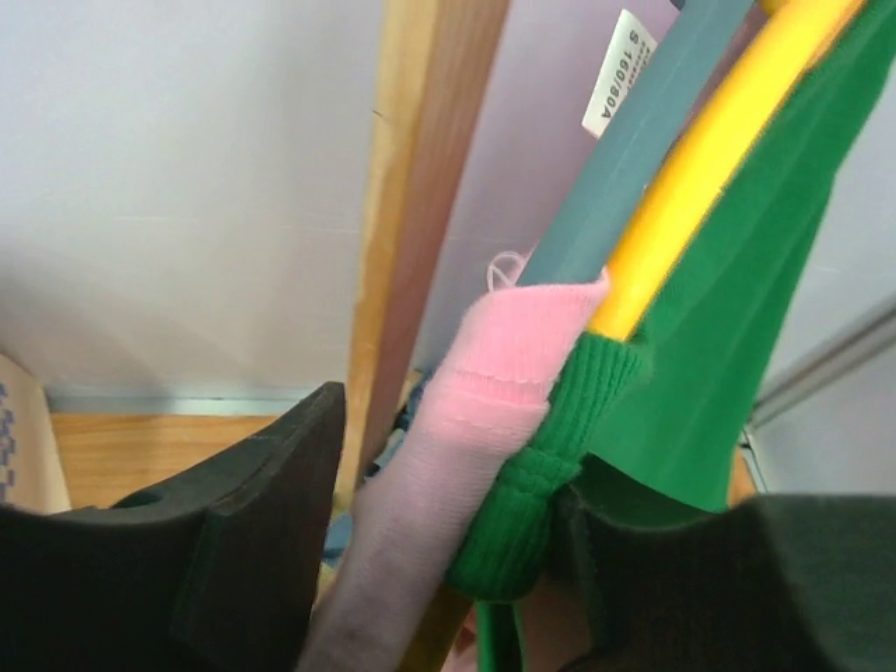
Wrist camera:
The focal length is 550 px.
Should the gripper move to the right or to the left in order to line up with the green garment seen at (x=560, y=461)?
[A] right
[B] left
-> [A] right
For moving the green garment seen at (x=560, y=461) to the wooden rack post seen at (x=422, y=170), state the direction in the image: up or down.
[A] up
[B] down
-> [A] up
Moving the wooden rack post seen at (x=422, y=170) toward the green garment seen at (x=560, y=461): is that a move to the left or to the right in this view?
[A] right
[B] left
-> [A] right
